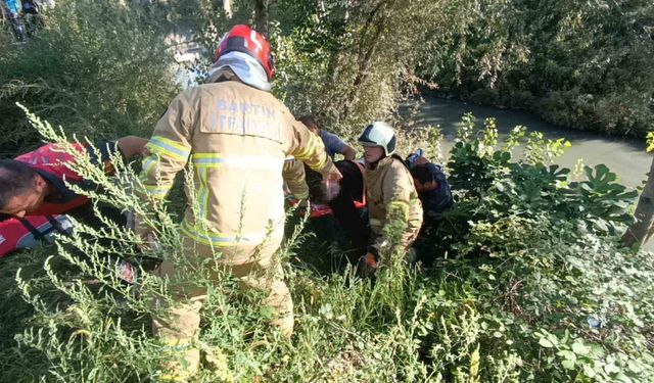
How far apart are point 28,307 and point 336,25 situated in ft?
15.5

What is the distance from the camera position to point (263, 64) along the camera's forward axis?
6.86ft

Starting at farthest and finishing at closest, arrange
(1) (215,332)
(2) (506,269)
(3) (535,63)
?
(3) (535,63) > (2) (506,269) > (1) (215,332)

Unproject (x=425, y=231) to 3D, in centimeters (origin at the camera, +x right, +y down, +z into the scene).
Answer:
(76, 31, 323)

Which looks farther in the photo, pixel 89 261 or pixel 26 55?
pixel 26 55

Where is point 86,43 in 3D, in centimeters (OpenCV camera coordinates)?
(-257, -158, 449)

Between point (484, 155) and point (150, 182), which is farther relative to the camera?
point (484, 155)

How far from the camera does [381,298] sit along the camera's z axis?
2.48m

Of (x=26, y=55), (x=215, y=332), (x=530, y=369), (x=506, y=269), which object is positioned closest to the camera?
(x=215, y=332)

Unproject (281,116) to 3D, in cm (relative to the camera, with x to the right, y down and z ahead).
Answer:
(-22, -37, 206)

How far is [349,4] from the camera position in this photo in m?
5.23

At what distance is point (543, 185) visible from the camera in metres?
2.74

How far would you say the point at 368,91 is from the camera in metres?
6.25

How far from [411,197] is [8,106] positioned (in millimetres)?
4259

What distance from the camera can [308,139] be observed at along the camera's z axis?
229cm

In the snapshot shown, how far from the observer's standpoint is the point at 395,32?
5.67 meters

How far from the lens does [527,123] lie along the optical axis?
12.0 metres

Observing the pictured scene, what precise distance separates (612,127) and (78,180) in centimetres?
1244

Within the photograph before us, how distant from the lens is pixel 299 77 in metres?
6.05

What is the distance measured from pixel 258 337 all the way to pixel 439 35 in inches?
203

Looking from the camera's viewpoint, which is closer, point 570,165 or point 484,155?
point 484,155

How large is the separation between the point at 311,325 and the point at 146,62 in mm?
3682

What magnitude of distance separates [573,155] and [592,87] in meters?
3.13
